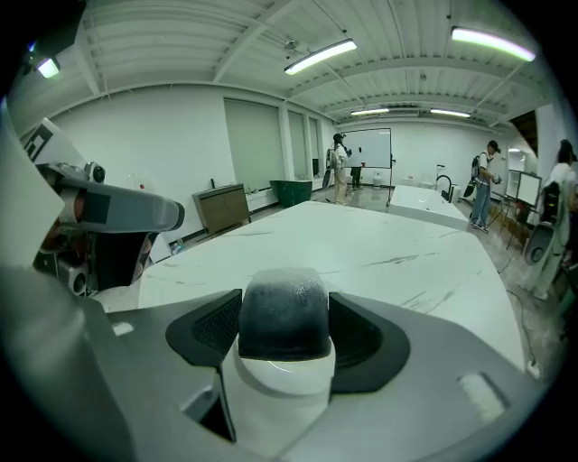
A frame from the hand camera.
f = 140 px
What distance is the spot at pixel <164, 255> from the camera at? No need to be exact. Use a full sentence.
From the lens, the spot at pixel <164, 255> is about 1.6 m away.
Please tell me the depth of the spot at pixel <327, 193> as seen from the camera. No need to be exact. Use a full sentence.
From the viewpoint of this photo, the spot at pixel <327, 193> is 4.1 m away.
Need depth of the spot at pixel <246, 125> from the camera. No need to be exact. Use a full sentence.
Seen from the camera, the spot at pixel <246, 125> lies at a depth of 2.5 m.
Where along the depth axis is the spot at pixel <347, 282>, counting from the camera? No need to be exact. Use a full sentence.
In this image, the depth of the spot at pixel <347, 282> is roughly 0.2 m.
Straight-line distance, the spot at pixel <164, 255> to the spot at pixel <347, 282>? No need to be exact. Use a full sentence.
The distance from the spot at pixel <164, 255> to the spot at pixel <347, 282> is 2.4 m.
Please verify whether the lens is less than 4 m from the spot at pixel <260, 104>.
Yes.
What's the depth of the spot at pixel <183, 123> in this frame? No need to be exact. Use a full sentence.
The spot at pixel <183, 123> sits 1.6 m from the camera.
Distance from the spot at pixel <270, 265> to the spot at pixel <327, 193>? No need to be exact. Use a full sentence.
Measured in 3D, the distance from the spot at pixel <327, 193> to the spot at pixel <270, 265> is 4.2 m.
